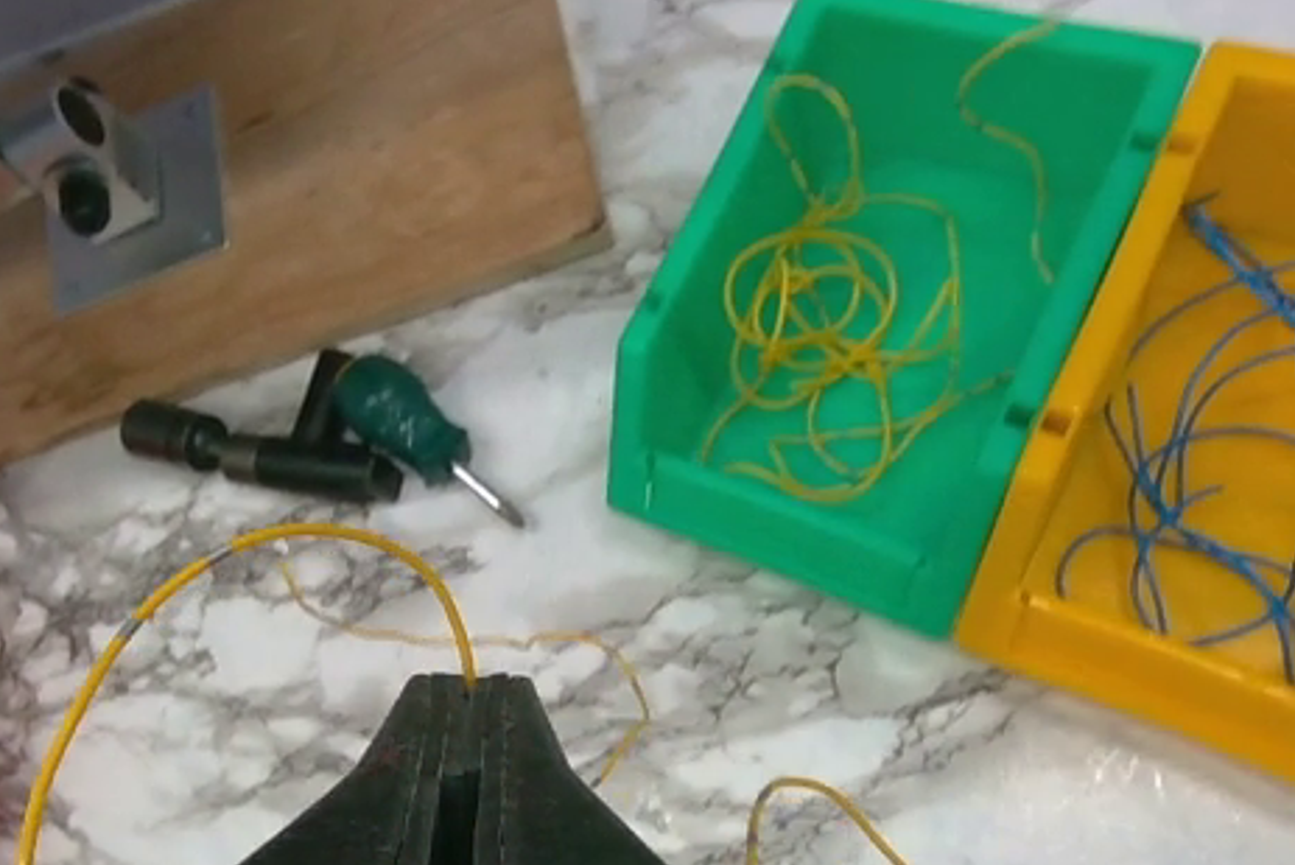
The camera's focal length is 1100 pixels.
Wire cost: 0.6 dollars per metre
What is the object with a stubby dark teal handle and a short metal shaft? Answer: It is a short screwdriver.
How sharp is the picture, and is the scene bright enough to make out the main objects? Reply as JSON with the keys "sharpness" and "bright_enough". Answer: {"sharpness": "slightly soft", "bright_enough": true}
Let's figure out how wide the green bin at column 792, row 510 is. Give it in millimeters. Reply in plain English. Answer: About 118 mm, judging by the image.
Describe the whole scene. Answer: A black gripper holds a yellow wire above a marble-patterned surface. Two open plastic containers on the right hold yellow and blue wires, while a few hand tools lie beside a wooden board with a metal fitting on the left. More loose yellow wire lies on the surface.
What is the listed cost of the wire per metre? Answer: The wire costs 0.6 dollars per metre.
